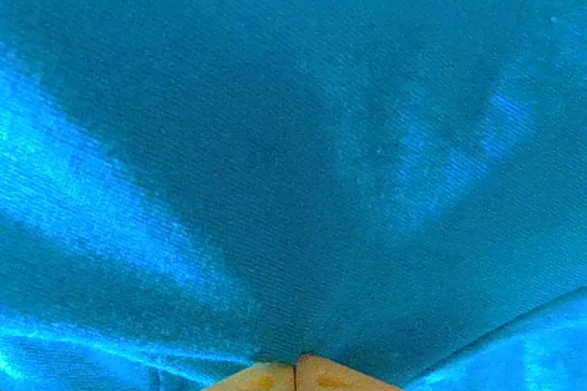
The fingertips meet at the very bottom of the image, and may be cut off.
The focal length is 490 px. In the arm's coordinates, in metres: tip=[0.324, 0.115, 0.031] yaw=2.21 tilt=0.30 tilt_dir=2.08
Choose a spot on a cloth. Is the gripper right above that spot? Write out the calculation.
Cloth: at (284, 122)
Where the gripper would land: (285, 360)
Error right in the picture ≈ 0.005 m
Error up in the picture ≈ 0.045 m
Picture right, in the arm's axes = (cos(yaw), sin(yaw)) = (cos(2.21), sin(2.21)) = (-0.597, 0.803)
Picture up, in the arm's axes = (-sin(yaw), cos(yaw)) = (-0.803, -0.597)
Move = error right × picture right + error up × picture up = 0.005 × (-0.597, 0.803) + 0.045 × (-0.803, -0.597) = (-0.039, -0.023) m
Goal = tip + move = (0.324, 0.115) + (-0.039, -0.023) = (0.285, 0.092) m
Length of the move = √((-0.039)² + (-0.023)²) = 0.045 m
Lined up (within 0.02 m)? 0.045 ≥ 0.02, so no
